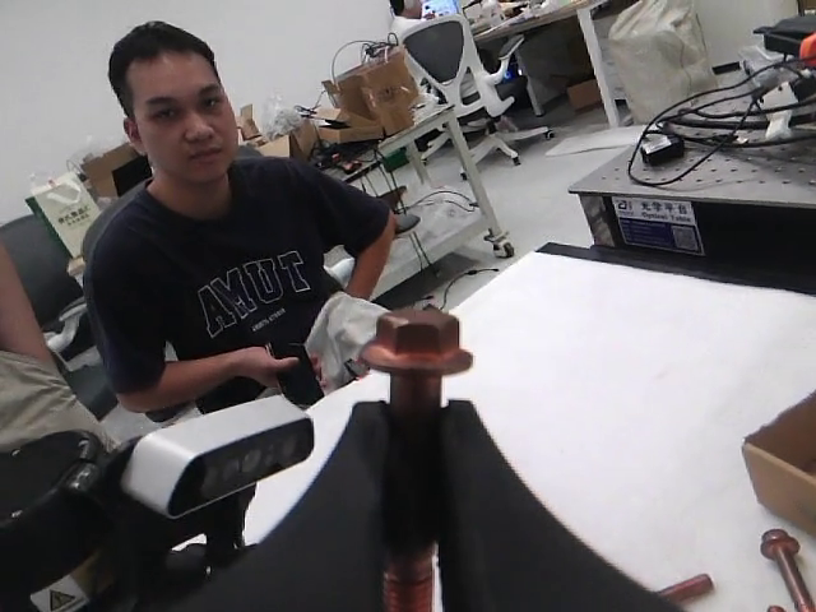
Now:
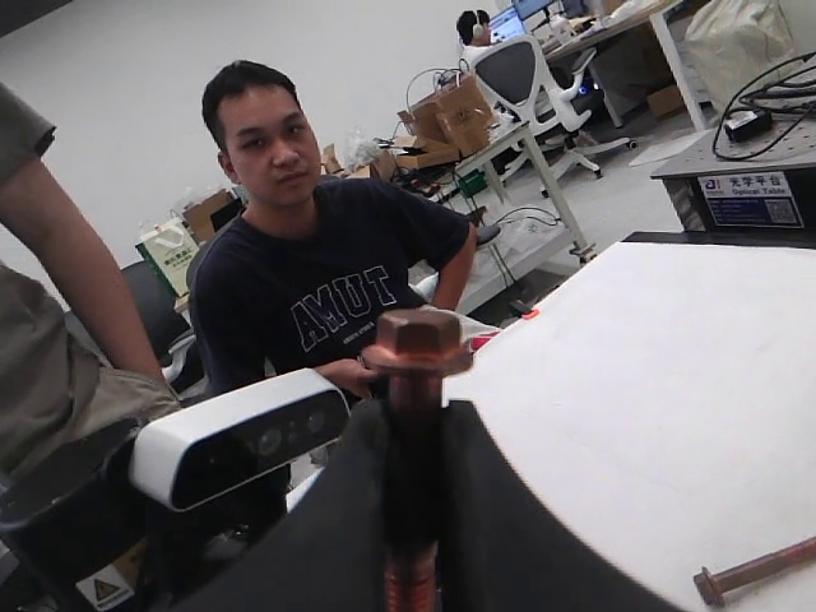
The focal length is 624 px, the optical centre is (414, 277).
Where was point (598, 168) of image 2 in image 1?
[516, 155]
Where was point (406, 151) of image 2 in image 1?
[328, 123]
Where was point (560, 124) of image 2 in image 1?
[483, 108]
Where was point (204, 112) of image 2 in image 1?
[111, 75]
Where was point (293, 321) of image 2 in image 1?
[200, 306]
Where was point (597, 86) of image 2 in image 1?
[521, 72]
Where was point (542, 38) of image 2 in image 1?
[473, 18]
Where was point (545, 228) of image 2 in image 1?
[462, 214]
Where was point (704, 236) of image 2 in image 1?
[614, 254]
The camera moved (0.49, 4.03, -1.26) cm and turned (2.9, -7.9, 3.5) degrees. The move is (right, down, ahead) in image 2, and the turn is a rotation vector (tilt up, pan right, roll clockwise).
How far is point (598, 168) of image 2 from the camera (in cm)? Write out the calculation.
Same point in image 1: (516, 155)
Lens distortion: small
Corrected for the turn = (516, 155) rotated by (-2.9, 7.9, -3.5) degrees = (599, 175)
Disparity in y = 175 - 168 = 7 px, too small to triangulate
Depth by eye ≈ 321.2 cm
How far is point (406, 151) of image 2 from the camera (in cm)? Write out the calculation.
Same point in image 1: (328, 123)
Lens distortion: small
Corrected for the turn = (328, 123) rotated by (-2.9, 7.9, -3.5) degrees = (407, 160)
Disparity in y = 160 - 151 = 9 px, too small to triangulate
Depth by eye ≈ 228.5 cm
